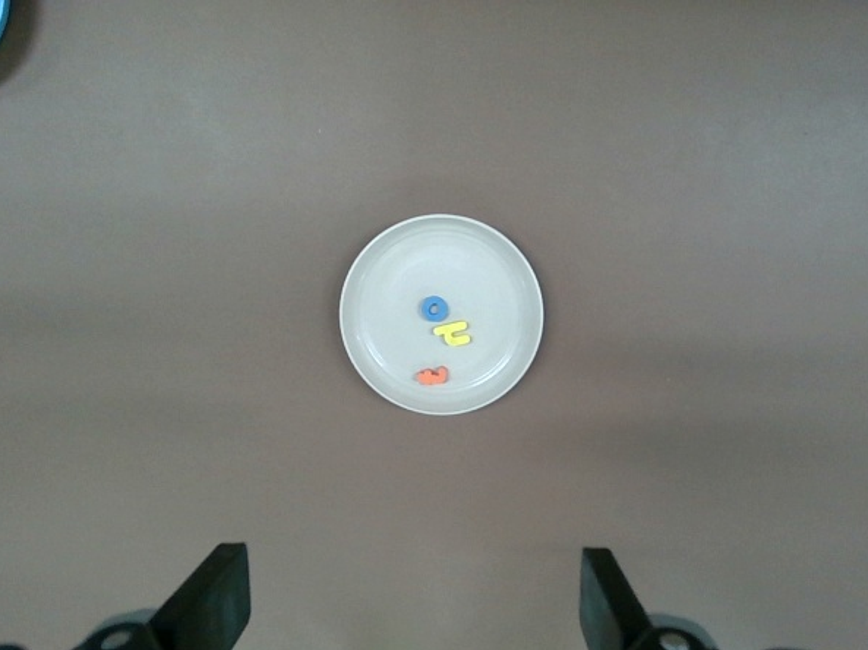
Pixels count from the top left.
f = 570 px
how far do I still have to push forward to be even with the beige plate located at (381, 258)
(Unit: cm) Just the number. 40.7
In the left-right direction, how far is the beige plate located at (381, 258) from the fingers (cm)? 6.0 left
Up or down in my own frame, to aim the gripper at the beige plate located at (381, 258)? up
